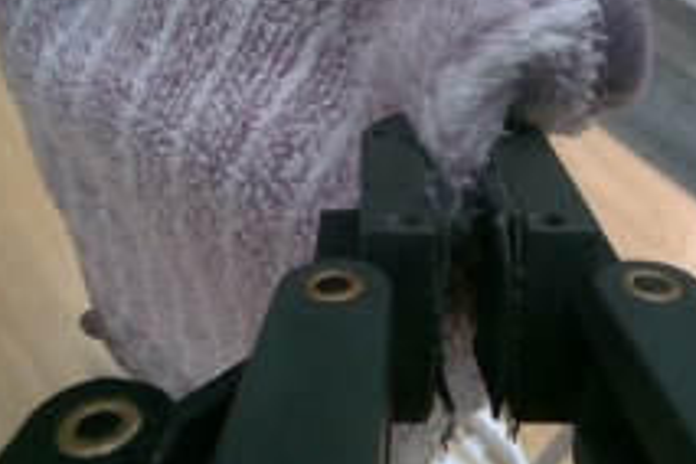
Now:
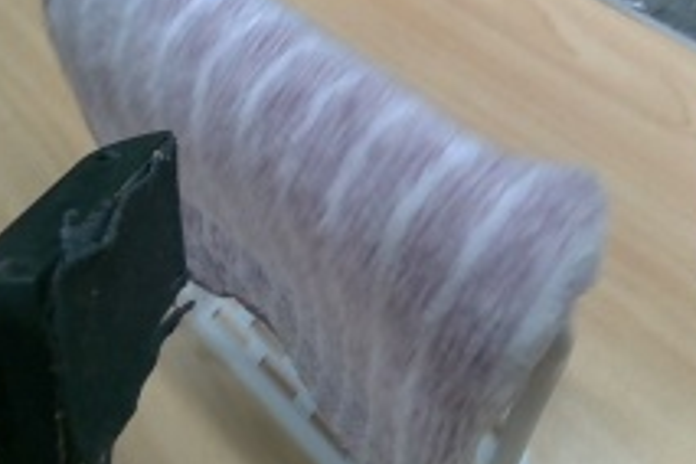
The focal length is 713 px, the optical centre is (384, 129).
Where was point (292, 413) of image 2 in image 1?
hidden
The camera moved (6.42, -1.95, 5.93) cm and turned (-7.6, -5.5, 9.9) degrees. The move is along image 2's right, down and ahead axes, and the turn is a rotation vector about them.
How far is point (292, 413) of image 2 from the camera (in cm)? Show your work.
Match in image 1: hidden, so can't triangulate
Depth by eye ≈ 28.4 cm
